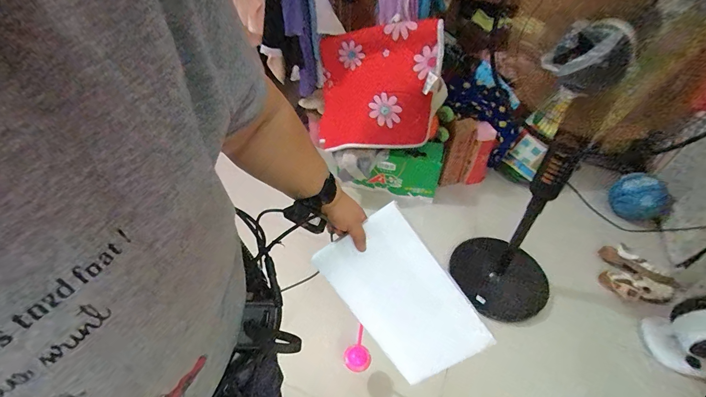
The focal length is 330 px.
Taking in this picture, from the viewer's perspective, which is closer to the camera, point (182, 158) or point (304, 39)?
point (182, 158)

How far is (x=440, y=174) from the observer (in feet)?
5.622

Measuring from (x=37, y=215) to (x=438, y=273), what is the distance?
22.18 inches

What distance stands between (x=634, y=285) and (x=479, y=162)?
88.2 cm

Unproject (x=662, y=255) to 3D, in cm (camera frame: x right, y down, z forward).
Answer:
(126.2, 23.1, 132.6)

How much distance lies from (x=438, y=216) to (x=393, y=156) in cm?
39.6

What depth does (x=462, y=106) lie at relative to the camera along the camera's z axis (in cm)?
174.2

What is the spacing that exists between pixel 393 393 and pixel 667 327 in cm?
100.8

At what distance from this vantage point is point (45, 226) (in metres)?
0.127

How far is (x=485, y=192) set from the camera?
178.1cm

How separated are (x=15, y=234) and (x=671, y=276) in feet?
6.204

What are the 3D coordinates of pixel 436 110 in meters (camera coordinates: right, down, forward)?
(0.388, -0.408, 1.503)

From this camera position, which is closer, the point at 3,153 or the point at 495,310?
the point at 3,153

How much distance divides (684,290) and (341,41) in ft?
5.985

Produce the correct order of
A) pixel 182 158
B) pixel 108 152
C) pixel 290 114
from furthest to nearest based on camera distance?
1. pixel 290 114
2. pixel 182 158
3. pixel 108 152

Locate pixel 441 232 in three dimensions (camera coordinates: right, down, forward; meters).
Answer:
(0.454, 0.174, 1.675)

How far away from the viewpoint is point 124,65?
0.141m

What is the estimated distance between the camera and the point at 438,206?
171.9cm

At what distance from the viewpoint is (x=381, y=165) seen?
1677mm

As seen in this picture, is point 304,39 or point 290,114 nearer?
point 290,114

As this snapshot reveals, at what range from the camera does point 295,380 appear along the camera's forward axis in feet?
3.845

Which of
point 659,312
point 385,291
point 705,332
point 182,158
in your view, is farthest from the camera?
point 659,312

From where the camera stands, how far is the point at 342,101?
165.5 cm
